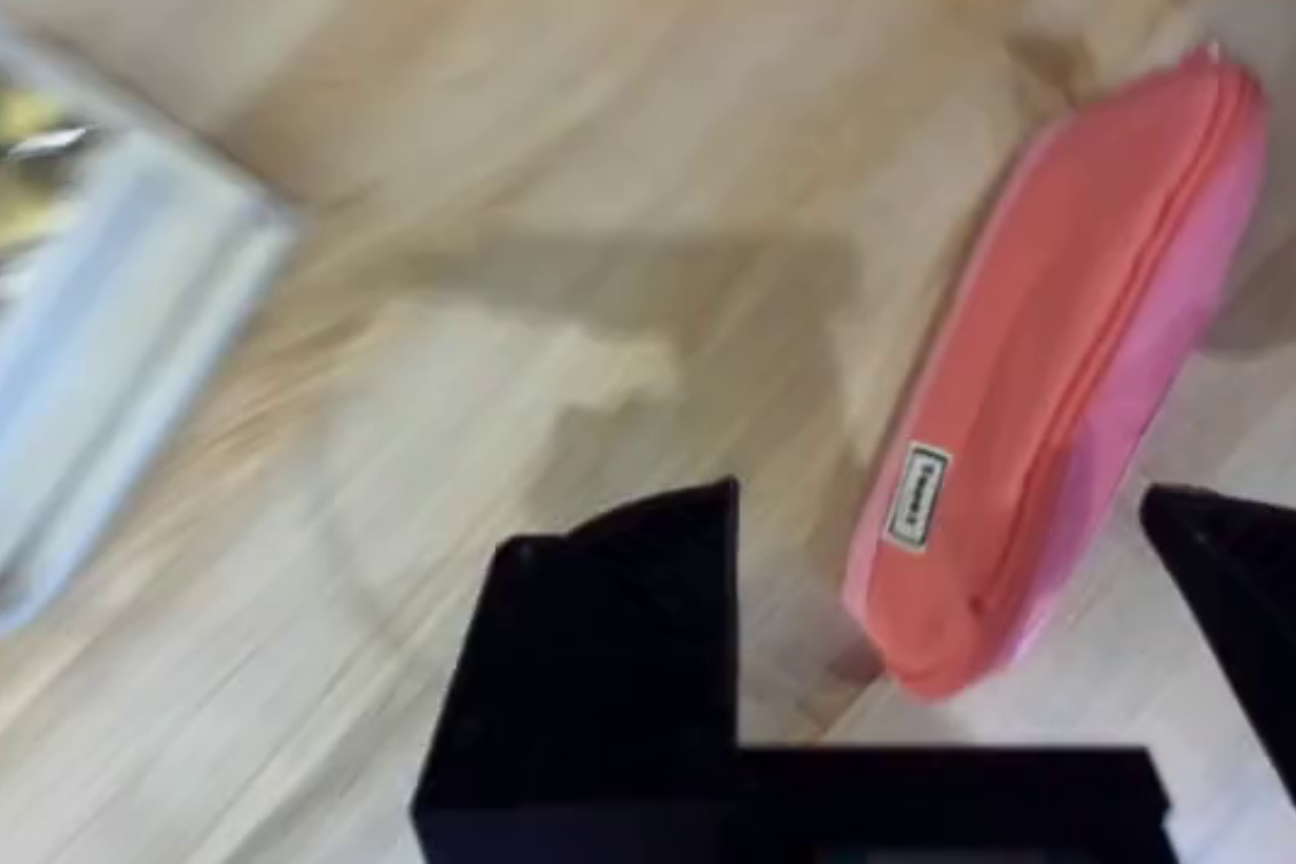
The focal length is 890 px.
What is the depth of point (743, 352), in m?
0.344
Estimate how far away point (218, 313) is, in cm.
31.6
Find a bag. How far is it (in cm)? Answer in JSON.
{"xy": [1094, 279], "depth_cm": 27.2}
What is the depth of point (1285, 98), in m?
0.355
